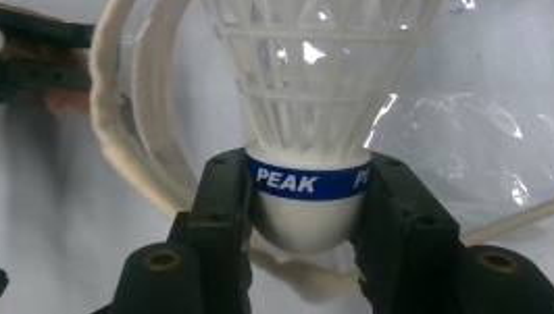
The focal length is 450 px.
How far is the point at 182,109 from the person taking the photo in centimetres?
30.4

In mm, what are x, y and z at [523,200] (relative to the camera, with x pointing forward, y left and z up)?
(320, -171, -31)

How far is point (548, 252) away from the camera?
320mm

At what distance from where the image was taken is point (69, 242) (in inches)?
11.31

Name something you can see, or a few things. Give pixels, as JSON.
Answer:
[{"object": "white shuttlecock", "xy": [315, 48]}]

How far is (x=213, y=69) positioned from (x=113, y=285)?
0.16 meters

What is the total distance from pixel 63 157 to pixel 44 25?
0.11m

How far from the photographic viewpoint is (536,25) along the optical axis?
0.34 m

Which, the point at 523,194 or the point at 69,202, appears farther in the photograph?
the point at 523,194

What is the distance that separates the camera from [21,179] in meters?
0.29

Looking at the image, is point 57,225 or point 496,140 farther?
point 496,140

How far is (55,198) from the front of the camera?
0.951 feet

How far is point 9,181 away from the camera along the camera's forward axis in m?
0.29

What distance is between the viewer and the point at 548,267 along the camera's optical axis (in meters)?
0.32

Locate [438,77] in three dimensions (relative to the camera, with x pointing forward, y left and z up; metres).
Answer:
(0.324, -0.113, 0.056)

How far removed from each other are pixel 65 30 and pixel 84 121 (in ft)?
0.33

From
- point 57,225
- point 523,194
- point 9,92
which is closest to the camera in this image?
point 9,92
